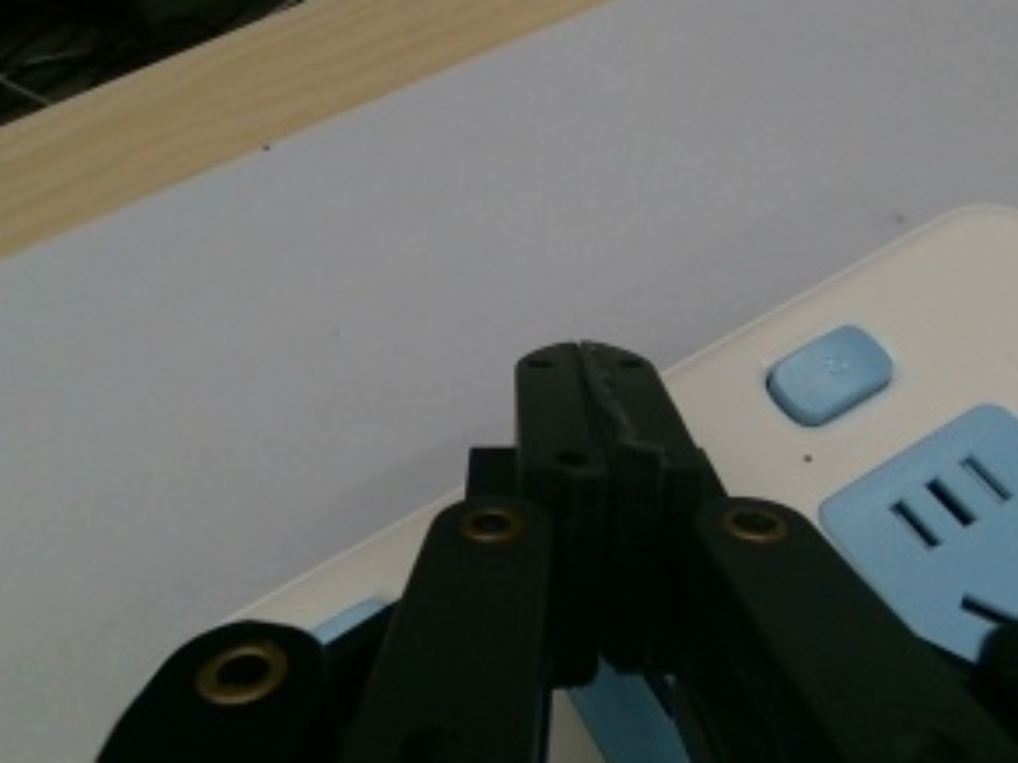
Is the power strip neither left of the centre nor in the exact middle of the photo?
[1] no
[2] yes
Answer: [2] yes
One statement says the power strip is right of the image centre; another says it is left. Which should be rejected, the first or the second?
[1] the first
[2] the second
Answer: [2] the second
